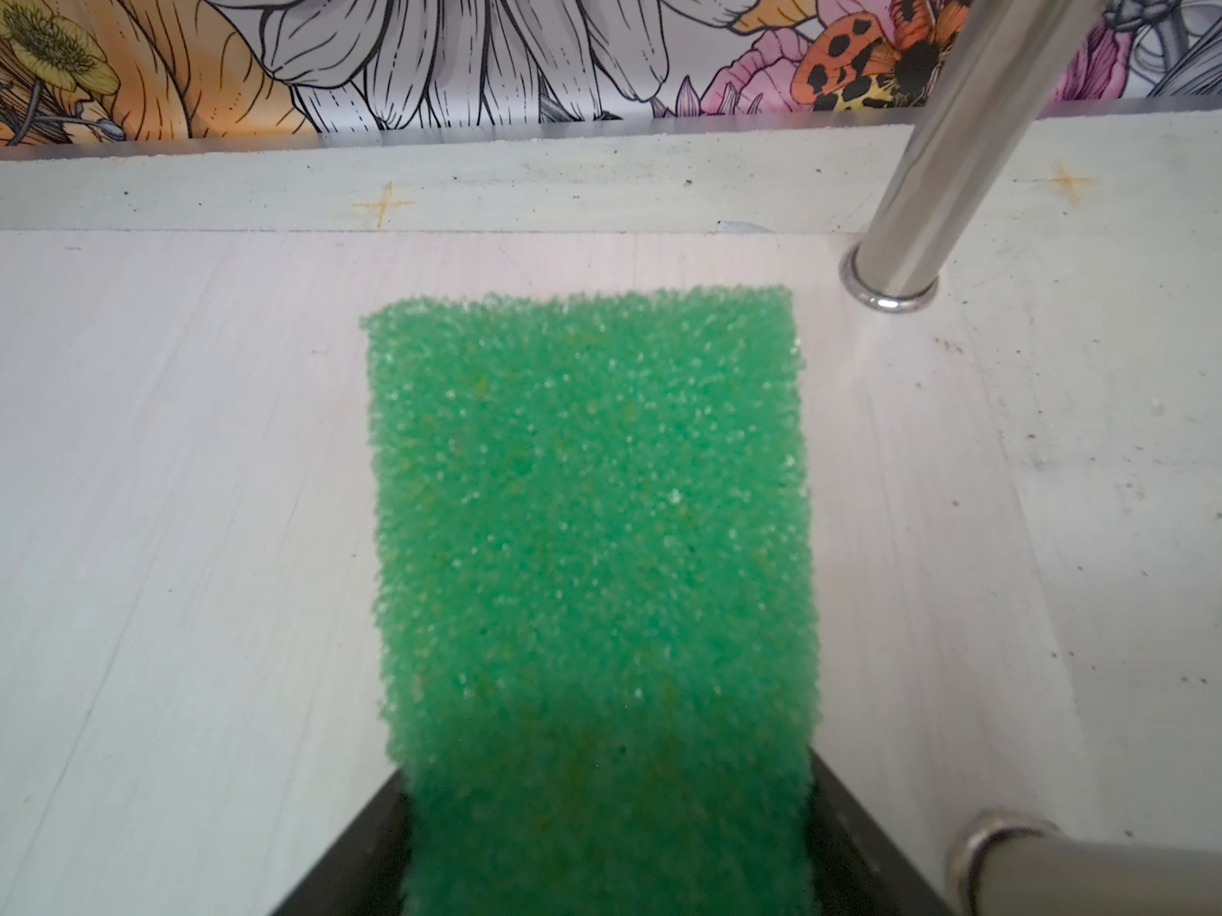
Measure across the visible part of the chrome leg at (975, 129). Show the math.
Physical size: about 2.4 cm
Opposite edges: (928, 100), (1013, 152)
Size in pixels = sqrt((1013 - 928)^2 + (152 - 100)^2) = 100 px
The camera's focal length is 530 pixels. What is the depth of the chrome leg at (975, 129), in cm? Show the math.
Depth = focal length * physical size / size in pixels = 530 * 2.4 / 100 = 12.7 cm
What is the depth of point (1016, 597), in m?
0.130
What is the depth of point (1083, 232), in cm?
26.9
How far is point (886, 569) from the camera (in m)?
0.134
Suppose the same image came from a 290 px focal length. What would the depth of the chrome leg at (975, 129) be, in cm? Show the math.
Depth = focal length * physical size / size in pixels = 290 * 2.4 / 100 = 7.0 cm
